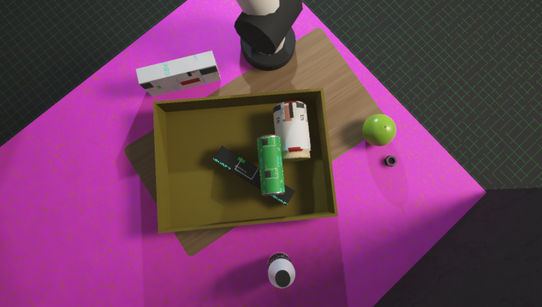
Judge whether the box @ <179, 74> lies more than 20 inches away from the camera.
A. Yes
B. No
A
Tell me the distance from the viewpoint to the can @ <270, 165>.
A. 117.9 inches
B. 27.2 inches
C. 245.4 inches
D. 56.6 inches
B
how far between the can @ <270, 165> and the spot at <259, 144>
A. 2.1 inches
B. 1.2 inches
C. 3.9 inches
A
